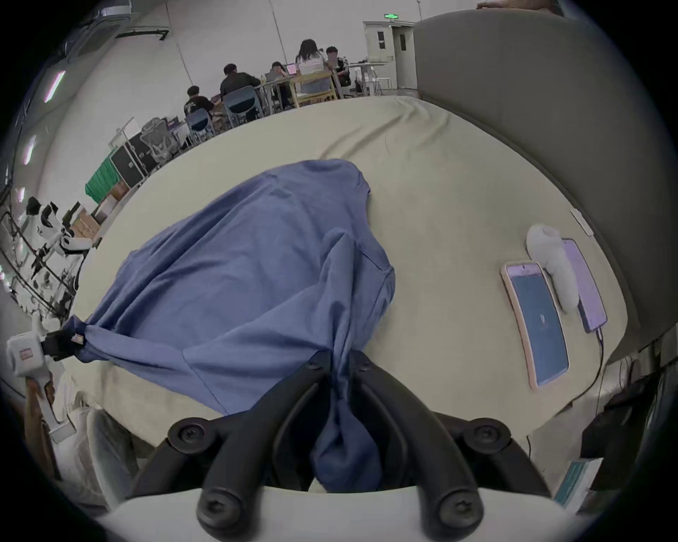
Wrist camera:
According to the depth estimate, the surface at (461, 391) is 14.3 cm from the camera.
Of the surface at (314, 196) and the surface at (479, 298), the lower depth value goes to the surface at (479, 298).
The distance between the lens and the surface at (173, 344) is 16.6 cm.
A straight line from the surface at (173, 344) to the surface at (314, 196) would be 25.1 cm long.
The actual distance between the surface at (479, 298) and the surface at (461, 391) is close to 10.2 cm.
